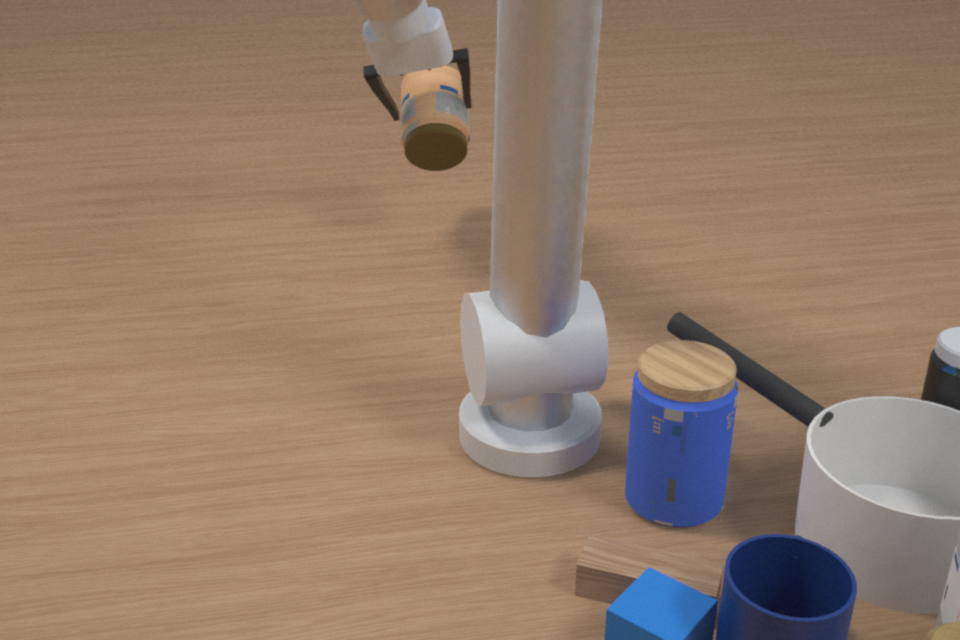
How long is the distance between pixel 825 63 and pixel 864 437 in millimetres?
1480

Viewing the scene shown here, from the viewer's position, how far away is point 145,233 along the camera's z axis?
59.59 inches

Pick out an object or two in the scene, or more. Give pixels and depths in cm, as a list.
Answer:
- pot [877,466]: 99.1 cm

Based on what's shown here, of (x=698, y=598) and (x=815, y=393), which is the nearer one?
(x=698, y=598)

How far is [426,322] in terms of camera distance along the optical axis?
4.213ft

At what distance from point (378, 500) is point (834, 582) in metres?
0.40

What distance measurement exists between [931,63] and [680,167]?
857mm

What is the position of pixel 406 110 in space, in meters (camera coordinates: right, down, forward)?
(-0.091, -0.259, 1.358)

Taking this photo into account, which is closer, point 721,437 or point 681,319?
point 721,437

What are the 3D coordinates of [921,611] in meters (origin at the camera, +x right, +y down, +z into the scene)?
(0.345, 0.228, 0.859)

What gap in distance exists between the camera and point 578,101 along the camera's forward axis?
0.86 m

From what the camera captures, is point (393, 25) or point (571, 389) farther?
point (393, 25)

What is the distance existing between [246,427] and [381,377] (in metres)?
0.16

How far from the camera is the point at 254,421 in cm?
110.2

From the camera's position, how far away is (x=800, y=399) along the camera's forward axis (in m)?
0.95

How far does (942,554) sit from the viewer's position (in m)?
0.83

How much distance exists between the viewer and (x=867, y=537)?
0.85 m

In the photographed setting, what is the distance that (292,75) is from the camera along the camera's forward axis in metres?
2.20
